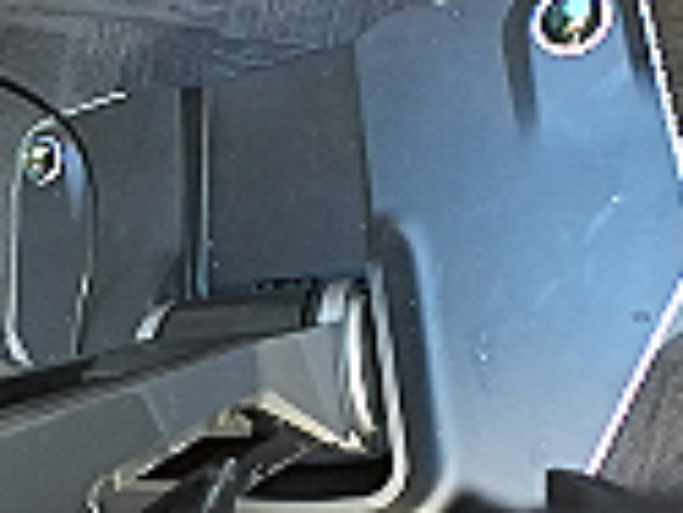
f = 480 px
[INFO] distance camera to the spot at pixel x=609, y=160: 377 mm.
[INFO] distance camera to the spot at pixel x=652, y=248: 363 mm.
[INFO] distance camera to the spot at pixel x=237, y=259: 478 mm.
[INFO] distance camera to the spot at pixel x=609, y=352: 359 mm.
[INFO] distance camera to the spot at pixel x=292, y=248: 463 mm.
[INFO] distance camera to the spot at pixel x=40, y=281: 516 mm.
